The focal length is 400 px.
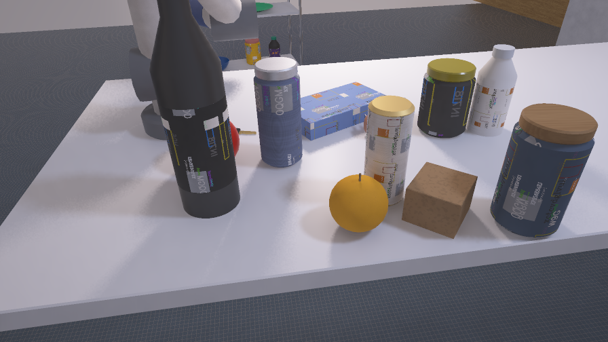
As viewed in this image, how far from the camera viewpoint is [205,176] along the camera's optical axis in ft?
1.56

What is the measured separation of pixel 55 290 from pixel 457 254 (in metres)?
0.43

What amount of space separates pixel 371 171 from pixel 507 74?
29.1 cm

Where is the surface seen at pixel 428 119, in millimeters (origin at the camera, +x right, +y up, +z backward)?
(202, 84, -653)

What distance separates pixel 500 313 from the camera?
1281 mm

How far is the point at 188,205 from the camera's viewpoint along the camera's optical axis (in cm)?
50.5

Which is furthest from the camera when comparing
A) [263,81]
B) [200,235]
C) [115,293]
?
[263,81]

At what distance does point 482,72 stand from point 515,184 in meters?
0.26

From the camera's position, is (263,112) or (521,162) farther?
(263,112)

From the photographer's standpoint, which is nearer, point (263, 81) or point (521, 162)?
point (521, 162)

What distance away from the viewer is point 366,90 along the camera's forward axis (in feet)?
2.48

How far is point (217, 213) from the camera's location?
50.8cm

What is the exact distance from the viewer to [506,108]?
640 mm

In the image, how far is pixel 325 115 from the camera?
2.209 feet

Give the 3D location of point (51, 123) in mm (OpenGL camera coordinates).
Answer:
(-1589, 301, -2526)

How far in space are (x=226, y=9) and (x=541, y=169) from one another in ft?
2.03

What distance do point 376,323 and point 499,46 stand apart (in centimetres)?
93.6

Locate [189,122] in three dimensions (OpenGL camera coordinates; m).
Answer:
(-0.123, 0.052, -0.434)

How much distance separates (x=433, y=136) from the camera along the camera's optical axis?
0.67 m

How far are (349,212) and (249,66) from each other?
205.7 centimetres

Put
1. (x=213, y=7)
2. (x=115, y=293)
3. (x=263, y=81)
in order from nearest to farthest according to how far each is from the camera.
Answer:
1. (x=115, y=293)
2. (x=263, y=81)
3. (x=213, y=7)

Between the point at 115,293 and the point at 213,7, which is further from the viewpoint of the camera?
the point at 213,7

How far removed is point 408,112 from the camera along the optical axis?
1.471 feet
